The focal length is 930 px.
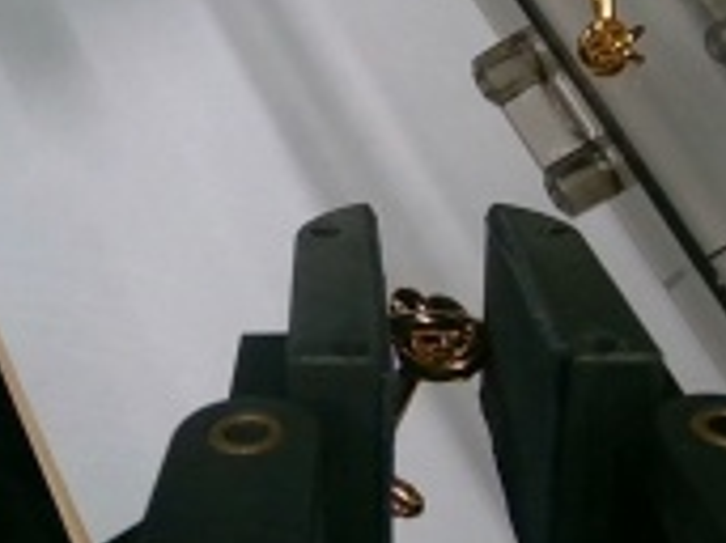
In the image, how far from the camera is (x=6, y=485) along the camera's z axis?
1.095 feet

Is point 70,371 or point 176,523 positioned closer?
point 176,523

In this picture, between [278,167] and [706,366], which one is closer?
[706,366]

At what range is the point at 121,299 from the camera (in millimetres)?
258

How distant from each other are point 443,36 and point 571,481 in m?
0.205

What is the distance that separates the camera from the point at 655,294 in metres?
0.243

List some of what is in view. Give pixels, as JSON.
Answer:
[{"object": "small gold cufflink", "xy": [430, 337]}]

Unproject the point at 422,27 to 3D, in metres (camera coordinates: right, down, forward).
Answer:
(0.017, -0.071, 0.264)

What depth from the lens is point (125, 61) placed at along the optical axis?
10.64 inches

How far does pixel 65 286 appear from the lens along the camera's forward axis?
0.854ft

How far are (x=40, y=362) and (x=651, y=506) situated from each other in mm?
214

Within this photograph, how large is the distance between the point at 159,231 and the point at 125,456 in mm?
62

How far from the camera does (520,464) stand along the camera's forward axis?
86 mm

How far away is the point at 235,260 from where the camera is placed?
25.7cm

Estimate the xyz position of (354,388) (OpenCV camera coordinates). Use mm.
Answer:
(-1, 10, 77)

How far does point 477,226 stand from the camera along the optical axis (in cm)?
25.2

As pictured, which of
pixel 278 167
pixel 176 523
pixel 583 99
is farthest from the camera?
pixel 278 167

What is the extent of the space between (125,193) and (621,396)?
0.692 ft
